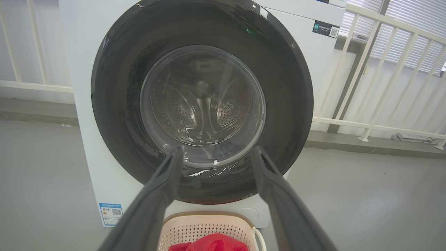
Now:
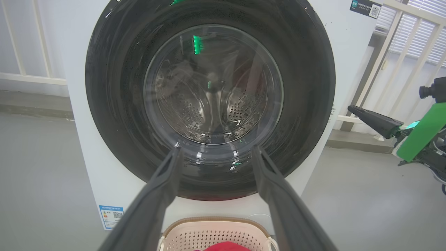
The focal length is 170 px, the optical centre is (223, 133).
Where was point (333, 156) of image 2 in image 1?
[320, 156]
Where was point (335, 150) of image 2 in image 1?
[322, 151]
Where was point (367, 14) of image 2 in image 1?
[327, 34]
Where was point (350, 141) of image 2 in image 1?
[336, 142]
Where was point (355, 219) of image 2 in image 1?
[338, 214]
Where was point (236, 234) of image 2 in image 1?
[225, 226]
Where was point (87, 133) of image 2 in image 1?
[90, 138]
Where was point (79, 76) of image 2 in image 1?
[84, 88]
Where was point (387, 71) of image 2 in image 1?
[368, 76]
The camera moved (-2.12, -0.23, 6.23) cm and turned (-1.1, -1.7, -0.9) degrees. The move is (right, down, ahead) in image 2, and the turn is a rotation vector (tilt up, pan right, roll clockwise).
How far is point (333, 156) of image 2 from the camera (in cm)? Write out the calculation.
In image 1: (320, 156)
Lens distortion: small
Corrected for the turn = (320, 156) rotated by (1.1, 1.7, 0.9) degrees = (326, 155)
Parallax in x = 326 - 333 = -7 px, too small to triangulate
Estimated depth ≈ 133.6 cm
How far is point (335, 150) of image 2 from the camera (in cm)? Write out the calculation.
In image 1: (322, 151)
Lens distortion: small
Corrected for the turn = (322, 151) rotated by (1.1, 1.7, 0.9) degrees = (328, 150)
Parallax in x = 328 - 335 = -7 px, too small to triangulate
Estimated depth ≈ 140.0 cm
